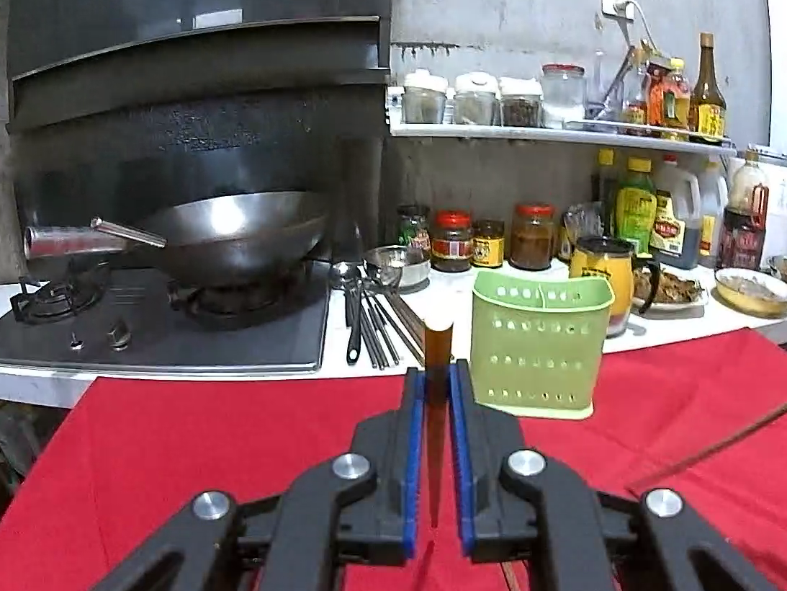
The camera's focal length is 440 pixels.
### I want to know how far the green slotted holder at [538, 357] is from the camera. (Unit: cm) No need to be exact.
Roughly 42cm from the viewpoint.

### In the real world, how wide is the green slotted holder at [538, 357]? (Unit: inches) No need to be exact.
Around 5in across.

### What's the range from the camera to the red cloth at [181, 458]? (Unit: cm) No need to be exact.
Its depth is about 35cm.

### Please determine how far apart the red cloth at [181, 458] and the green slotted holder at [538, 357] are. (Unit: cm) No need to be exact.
They're about 37cm apart.

